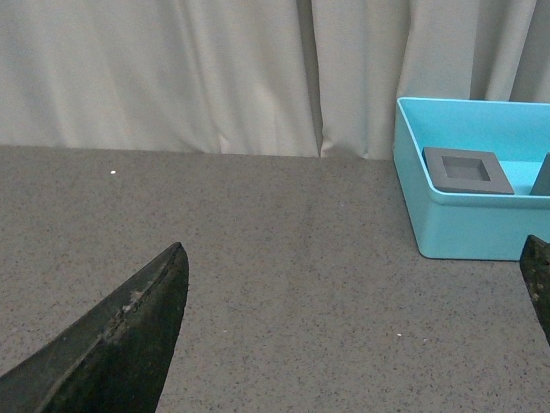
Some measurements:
Operator check: the box seen at (457, 225) left or right of TCP? Tell me briefly.
The answer is right.
How far forward of the tool tip is the box seen at (457, 225), along the tool axis? Tell me briefly.
27.0 centimetres along the approach axis.
